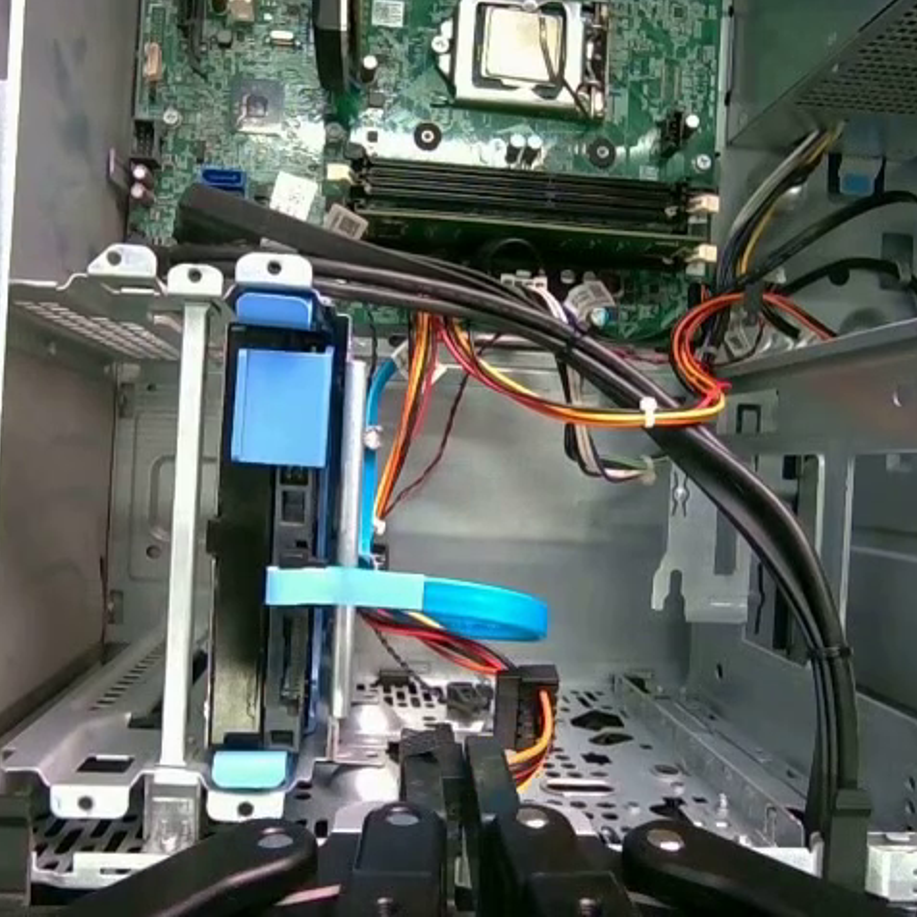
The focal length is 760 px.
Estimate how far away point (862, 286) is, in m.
0.339
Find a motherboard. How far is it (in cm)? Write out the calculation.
Location: (505, 131)
Edges: (131, 157), (716, 168)
Size in the image = sqrt((716 - 131)**2 + (168 - 157)**2) = 585 px
Physical size ~ 24.2 cm
Depth = focal length * physical size / size in the image = 760 * 24.2 / 585 = 31.4 cm
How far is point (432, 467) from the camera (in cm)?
33.3
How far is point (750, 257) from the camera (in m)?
0.319
